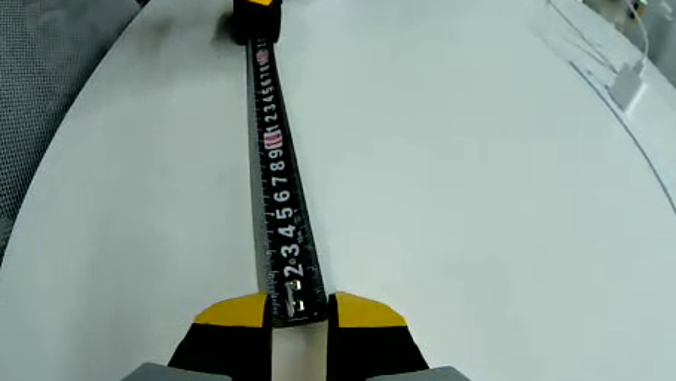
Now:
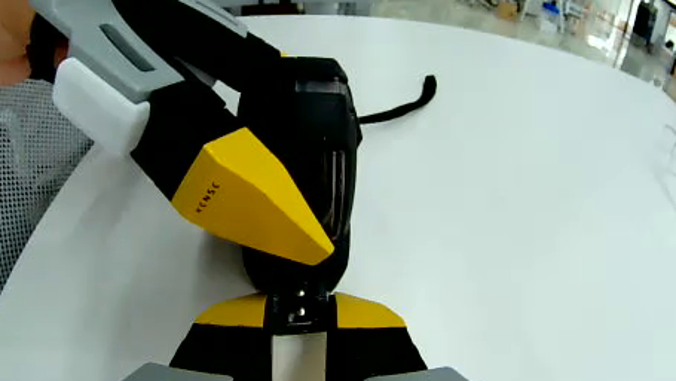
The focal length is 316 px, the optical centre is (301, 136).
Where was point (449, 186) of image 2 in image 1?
[343, 14]
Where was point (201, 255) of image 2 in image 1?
[211, 43]
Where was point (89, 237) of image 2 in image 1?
[143, 53]
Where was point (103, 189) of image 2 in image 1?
[145, 37]
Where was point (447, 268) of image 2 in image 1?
[339, 38]
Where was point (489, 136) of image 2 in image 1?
out of view
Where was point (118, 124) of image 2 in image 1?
out of view
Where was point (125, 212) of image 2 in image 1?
[163, 40]
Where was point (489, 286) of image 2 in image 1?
[365, 45]
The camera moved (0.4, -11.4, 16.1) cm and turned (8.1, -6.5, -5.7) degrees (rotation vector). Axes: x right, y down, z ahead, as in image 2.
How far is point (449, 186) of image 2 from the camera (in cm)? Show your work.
Same point in image 1: (343, 14)
Lens distortion: too large to triangulate
Estimated depth ≈ 18.3 cm
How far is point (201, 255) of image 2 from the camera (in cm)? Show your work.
Same point in image 1: (211, 43)
Lens distortion: too large to triangulate
Estimated depth ≈ 14.5 cm
